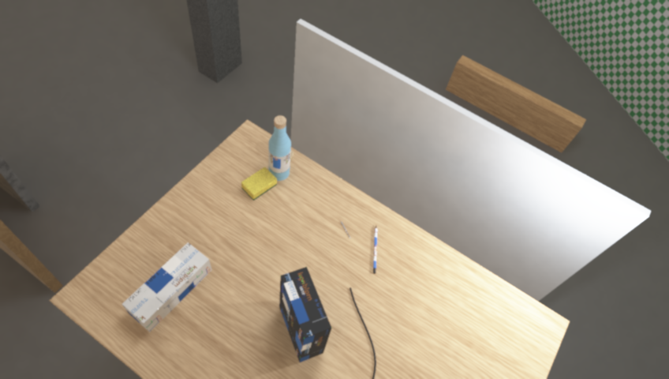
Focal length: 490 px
What depth would a depth sensor at the camera report for the box at pixel (167, 287)?
[1] 4.9 m [2] 10.1 m [3] 2.4 m [4] 1.1 m
Answer: 4
The surface at (92, 246) farther than the surface at (309, 223) by?
[1] 0.9 m [2] 0.2 m [3] 0.4 m [4] 1.8 m
Answer: 1
How far does the camera sit from the bottle at pixel (279, 150)?
[1] 1.3 m [2] 1.9 m [3] 0.9 m
Answer: 1
the camera and the sponge at pixel (259, 183) more than 0.9 m apart?
[1] Yes [2] No
Answer: 1
What distance is the surface at (153, 306) from the camera at?
[1] 1.9 m [2] 0.7 m [3] 1.1 m [4] 3.2 m
Answer: 3
Compute the depth of the surface at (228, 190) in camera coordinates.
[1] 1.4 m [2] 0.9 m [3] 0.6 m [4] 0.4 m
Answer: 1
the depth at the surface at (508, 151)?
[1] 2.9 m [2] 0.6 m [3] 0.3 m [4] 1.3 m
Answer: 4
I'd like the distance from the camera to the surface at (322, 352).
[1] 1.2 m [2] 0.7 m
Answer: 1
